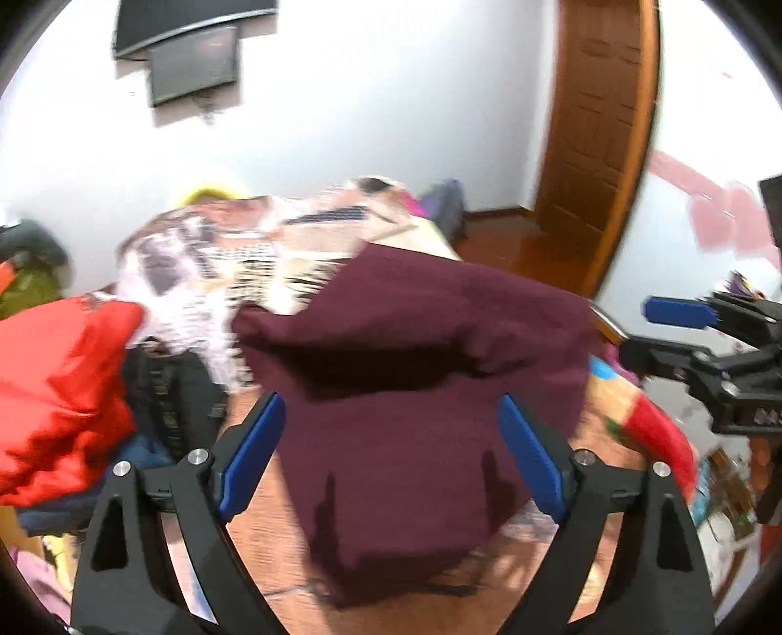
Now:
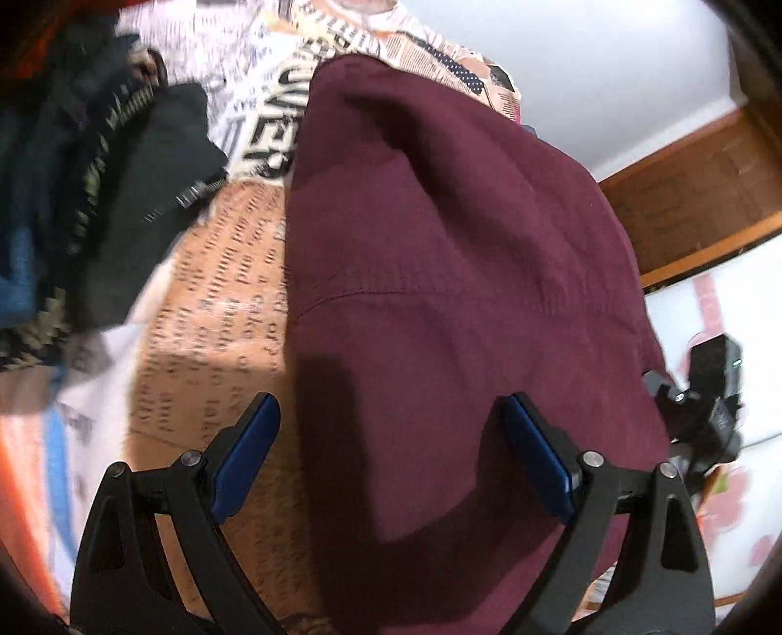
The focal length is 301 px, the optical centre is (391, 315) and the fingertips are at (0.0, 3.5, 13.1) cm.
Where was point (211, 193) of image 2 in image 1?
[225, 406]
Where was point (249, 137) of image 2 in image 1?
[230, 370]
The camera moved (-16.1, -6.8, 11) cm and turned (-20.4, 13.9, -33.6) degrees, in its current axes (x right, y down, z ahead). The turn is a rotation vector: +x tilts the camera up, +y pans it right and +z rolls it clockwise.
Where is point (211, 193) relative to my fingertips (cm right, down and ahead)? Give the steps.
Same point in image 1: (225, 406)
Lens distortion: too large to triangulate
Depth ~ 13.5 cm
Right of the camera ~ -10.0 cm
Down from the camera ~ -6.7 cm
Offset = (right, down, depth) - fingertips = (-10.0, -6.7, 13.5) - (0.0, 3.5, 13.1) = (-10.0, -10.2, 0.4) cm
If I closed now, would that point be between the fingertips? no
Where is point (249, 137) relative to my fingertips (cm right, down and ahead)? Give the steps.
Same point in image 1: (230, 370)
Lens distortion: too large to triangulate
Depth ~ 15.6 cm
Right of the camera ~ -9.3 cm
Down from the camera ~ -11.6 cm
Offset = (right, down, depth) - fingertips = (-9.3, -11.6, 15.6) - (0.0, 3.5, 13.1) = (-9.3, -15.1, 2.5) cm
If I closed now, would that point be between the fingertips? no
